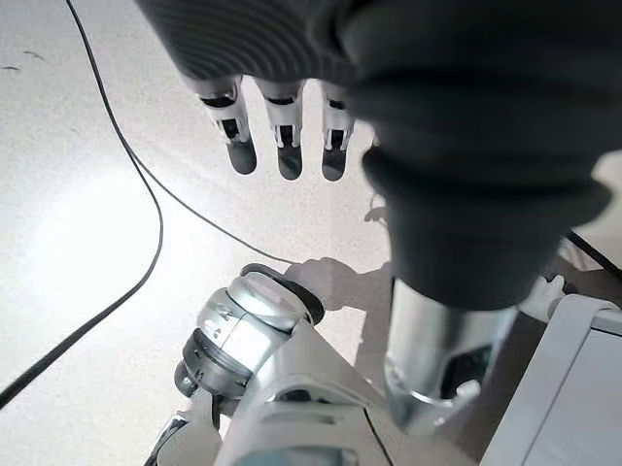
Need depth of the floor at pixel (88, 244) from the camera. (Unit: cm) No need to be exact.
About 57 cm.

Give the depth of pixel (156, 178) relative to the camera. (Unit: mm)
About 598 mm.

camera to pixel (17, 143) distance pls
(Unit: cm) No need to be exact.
About 56 cm.

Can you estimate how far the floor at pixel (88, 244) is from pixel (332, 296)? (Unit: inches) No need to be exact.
About 19 in.

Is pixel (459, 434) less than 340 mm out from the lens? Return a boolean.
False

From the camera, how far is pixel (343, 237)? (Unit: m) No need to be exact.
About 0.67 m.

